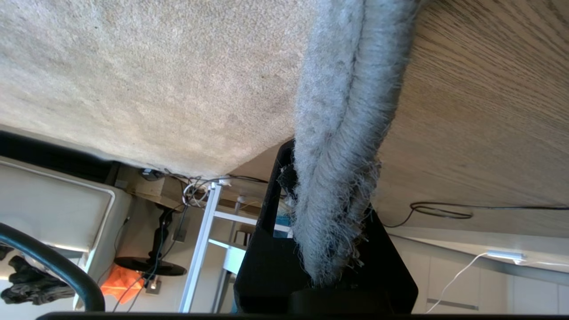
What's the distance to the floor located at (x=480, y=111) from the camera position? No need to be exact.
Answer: 341 mm
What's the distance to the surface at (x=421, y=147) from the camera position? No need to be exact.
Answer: 473 mm
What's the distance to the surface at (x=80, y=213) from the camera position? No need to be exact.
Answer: 1313 mm
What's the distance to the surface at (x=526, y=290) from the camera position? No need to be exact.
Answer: 2435 mm
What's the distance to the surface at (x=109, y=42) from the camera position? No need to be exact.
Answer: 362 mm
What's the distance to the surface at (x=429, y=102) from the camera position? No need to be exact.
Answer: 343 mm
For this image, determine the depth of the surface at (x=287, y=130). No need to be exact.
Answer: 530 mm
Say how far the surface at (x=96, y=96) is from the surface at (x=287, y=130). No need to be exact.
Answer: 395 mm
